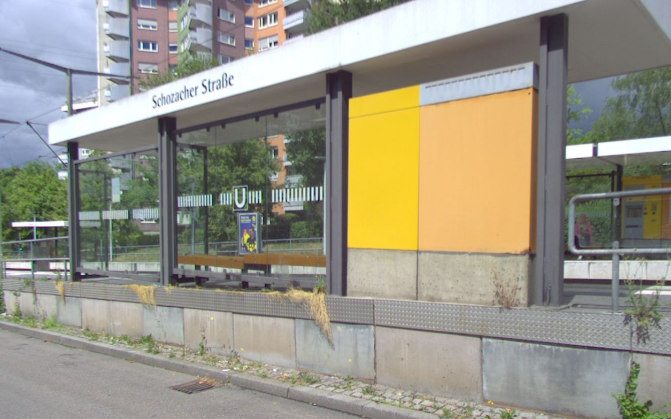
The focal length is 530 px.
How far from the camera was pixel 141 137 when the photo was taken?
10.1 m

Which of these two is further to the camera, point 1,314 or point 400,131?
point 1,314

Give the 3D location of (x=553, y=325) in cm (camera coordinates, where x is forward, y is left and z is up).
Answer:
(413, -172, -89)

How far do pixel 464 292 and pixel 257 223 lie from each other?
19860 mm

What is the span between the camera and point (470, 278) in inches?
185

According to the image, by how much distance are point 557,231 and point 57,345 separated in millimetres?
8543

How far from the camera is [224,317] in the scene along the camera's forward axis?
7.05 metres

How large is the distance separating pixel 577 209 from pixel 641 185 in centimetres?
48

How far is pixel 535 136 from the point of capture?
4.37 meters

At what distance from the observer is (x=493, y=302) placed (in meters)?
4.57

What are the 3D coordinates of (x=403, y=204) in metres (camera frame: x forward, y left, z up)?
(5.24, -0.67, 0.05)

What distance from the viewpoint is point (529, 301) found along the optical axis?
14.2 ft

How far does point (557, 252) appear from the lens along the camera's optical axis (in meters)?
4.22

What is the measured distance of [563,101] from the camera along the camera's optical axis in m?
4.27

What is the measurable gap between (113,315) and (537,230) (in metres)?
7.55

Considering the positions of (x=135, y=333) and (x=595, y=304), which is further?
(x=135, y=333)

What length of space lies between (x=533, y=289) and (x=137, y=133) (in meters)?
7.64

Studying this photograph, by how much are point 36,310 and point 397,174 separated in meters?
9.96

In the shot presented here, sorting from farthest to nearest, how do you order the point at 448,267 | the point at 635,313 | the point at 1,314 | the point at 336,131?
1. the point at 1,314
2. the point at 336,131
3. the point at 448,267
4. the point at 635,313

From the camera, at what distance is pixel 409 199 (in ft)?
17.0

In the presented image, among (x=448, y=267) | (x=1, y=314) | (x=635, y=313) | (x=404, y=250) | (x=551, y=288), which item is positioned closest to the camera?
(x=635, y=313)

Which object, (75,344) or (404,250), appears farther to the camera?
(75,344)

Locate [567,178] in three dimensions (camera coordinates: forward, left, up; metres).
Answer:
(4.28, -1.86, 0.24)
